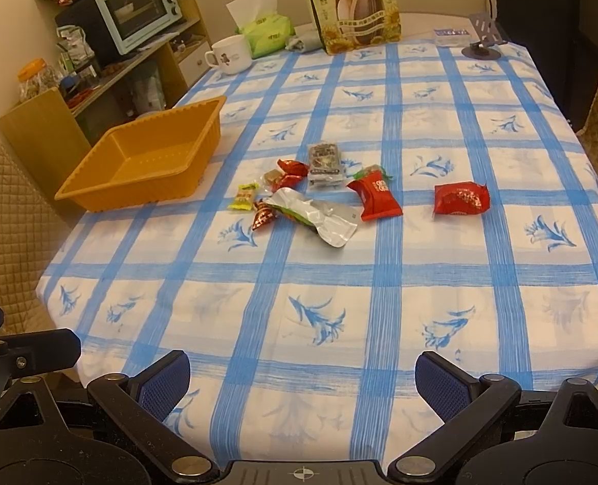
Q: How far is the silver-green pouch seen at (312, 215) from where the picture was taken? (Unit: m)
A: 0.420 meters
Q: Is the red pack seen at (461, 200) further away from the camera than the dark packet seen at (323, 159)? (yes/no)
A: no
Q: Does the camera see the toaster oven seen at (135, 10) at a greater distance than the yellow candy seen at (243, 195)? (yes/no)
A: yes
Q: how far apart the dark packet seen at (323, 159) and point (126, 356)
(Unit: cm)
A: 33.9 centimeters
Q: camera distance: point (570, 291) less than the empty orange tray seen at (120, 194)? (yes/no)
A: yes
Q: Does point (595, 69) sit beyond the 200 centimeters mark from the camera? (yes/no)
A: no
